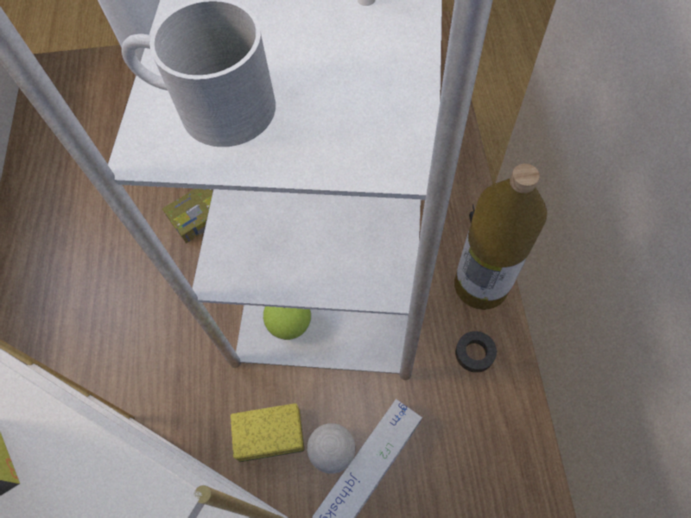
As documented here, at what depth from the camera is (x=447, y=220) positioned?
39.89 inches

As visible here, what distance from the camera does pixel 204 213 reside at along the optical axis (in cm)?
100.5

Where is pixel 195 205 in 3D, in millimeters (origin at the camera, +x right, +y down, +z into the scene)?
(-256, -91, 1013)

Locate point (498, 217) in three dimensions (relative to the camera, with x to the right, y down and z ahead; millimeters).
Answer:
(187, -50, 722)

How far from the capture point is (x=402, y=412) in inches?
32.81

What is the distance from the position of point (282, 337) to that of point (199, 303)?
213 millimetres

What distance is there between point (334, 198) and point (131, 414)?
1.508 feet

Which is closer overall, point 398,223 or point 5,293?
point 398,223

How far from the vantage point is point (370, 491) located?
78.9cm

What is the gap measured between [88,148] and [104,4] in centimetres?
42.4

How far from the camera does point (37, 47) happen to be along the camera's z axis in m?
2.326

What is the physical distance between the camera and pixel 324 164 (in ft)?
1.526

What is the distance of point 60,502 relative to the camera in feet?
0.973

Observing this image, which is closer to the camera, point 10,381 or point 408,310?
point 10,381

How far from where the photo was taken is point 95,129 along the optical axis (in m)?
1.134

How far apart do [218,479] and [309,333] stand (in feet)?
0.939

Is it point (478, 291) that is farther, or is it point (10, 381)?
point (478, 291)
